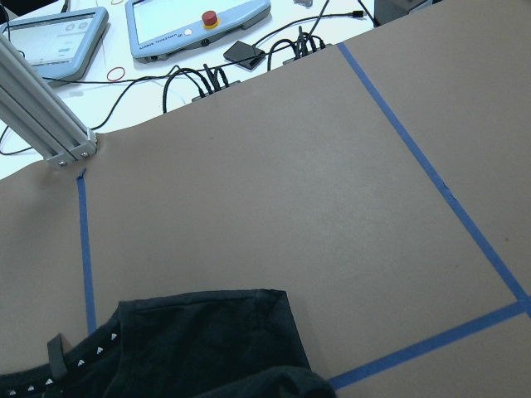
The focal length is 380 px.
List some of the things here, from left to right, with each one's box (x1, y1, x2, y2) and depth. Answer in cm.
1. gray tablet device: [0, 7, 108, 81]; 83.4 cm
2. dark green cloth: [0, 290, 335, 398]; 36.0 cm
3. tablet with red button: [125, 0, 270, 62]; 79.8 cm

